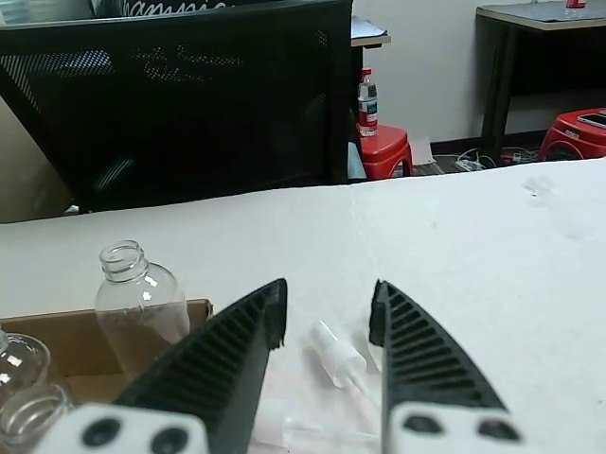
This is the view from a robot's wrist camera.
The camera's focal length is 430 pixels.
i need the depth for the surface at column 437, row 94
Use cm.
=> approx. 163.9 cm
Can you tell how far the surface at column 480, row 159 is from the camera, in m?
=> approx. 1.653 m
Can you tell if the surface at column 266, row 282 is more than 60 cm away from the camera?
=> nope
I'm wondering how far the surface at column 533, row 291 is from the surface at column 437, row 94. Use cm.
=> approx. 148.2 cm
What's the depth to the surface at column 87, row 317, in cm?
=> approx. 25.6 cm
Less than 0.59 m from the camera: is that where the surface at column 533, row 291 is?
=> yep
